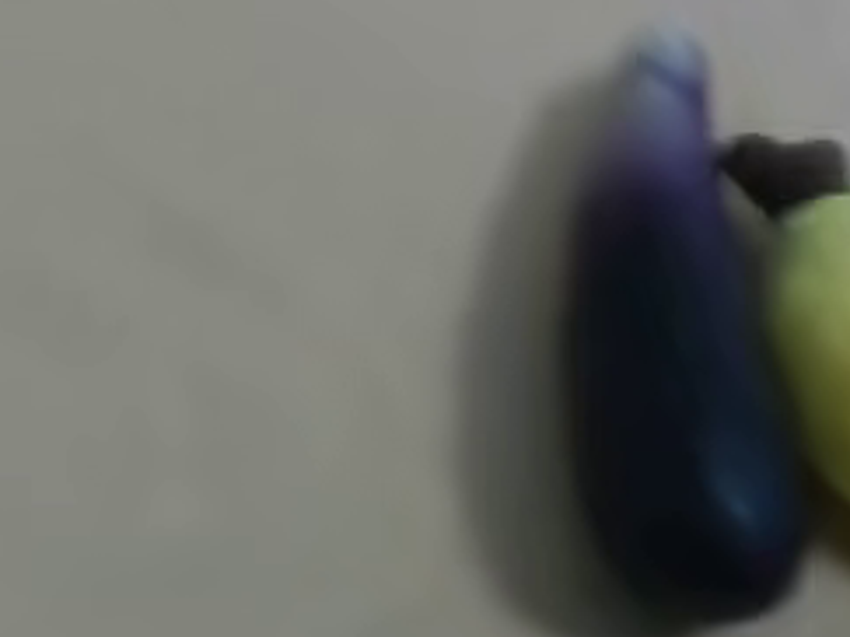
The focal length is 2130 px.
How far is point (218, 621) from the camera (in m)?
0.416
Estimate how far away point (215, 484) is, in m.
0.434
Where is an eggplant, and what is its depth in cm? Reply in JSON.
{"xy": [676, 383], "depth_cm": 40.4}
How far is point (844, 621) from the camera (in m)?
0.421
